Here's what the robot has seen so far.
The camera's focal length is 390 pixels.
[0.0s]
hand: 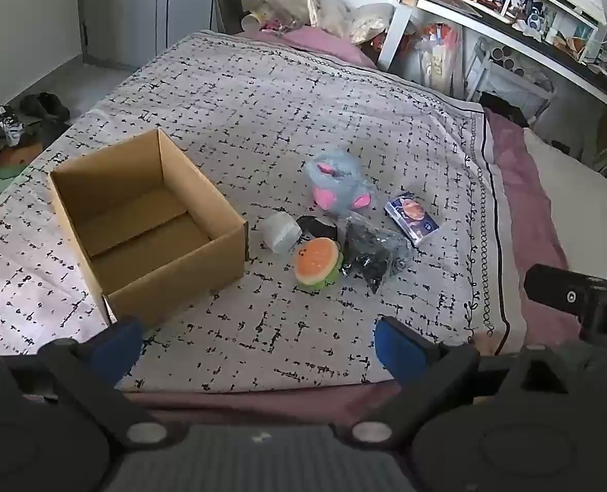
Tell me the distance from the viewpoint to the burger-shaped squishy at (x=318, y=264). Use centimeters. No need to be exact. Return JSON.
{"value_cm": 41}
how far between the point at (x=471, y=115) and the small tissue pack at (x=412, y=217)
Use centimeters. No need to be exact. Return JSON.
{"value_cm": 46}
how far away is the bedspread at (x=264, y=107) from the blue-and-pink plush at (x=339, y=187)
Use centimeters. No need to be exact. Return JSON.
{"value_cm": 29}
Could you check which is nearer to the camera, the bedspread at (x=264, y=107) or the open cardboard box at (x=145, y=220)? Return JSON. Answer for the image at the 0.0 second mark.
{"value": "open cardboard box"}
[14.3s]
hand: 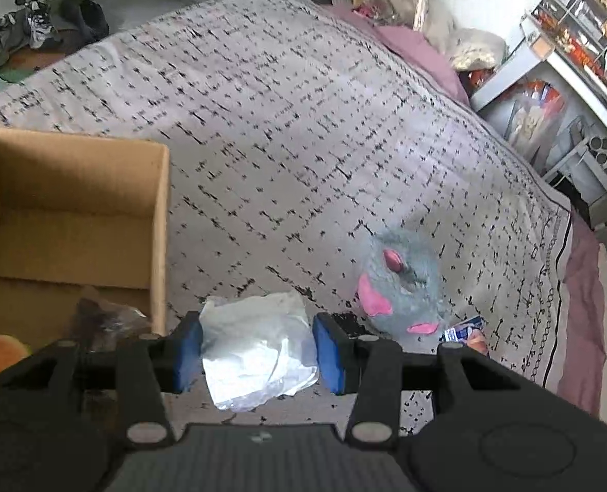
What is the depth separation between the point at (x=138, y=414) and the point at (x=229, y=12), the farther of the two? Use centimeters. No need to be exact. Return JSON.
{"value_cm": 46}
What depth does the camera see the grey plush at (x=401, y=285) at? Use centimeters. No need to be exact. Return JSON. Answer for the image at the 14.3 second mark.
{"value_cm": 30}
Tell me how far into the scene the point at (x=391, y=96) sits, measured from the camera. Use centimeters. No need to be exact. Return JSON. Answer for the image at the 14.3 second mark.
{"value_cm": 57}
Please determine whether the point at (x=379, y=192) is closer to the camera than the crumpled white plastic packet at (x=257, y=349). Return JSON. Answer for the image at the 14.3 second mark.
{"value": false}
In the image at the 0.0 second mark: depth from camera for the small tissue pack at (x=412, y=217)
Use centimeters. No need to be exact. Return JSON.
{"value_cm": 51}
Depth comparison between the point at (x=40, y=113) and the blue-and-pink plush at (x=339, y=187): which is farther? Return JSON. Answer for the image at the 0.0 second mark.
{"value": "point at (x=40, y=113)"}
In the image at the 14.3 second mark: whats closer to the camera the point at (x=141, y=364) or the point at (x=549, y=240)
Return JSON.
{"value": "point at (x=141, y=364)"}
